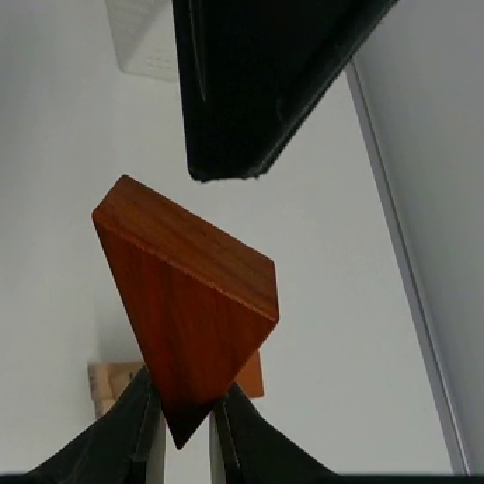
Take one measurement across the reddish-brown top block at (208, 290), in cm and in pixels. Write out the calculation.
Physical size: about 3.4 cm
Edge pixels: (129, 320), (273, 267)
Size in the image = sqrt((273 - 129)^2 + (320 - 267)^2) = 153 px
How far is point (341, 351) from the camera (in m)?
0.529
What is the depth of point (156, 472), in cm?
11.1
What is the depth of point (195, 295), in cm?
10.5
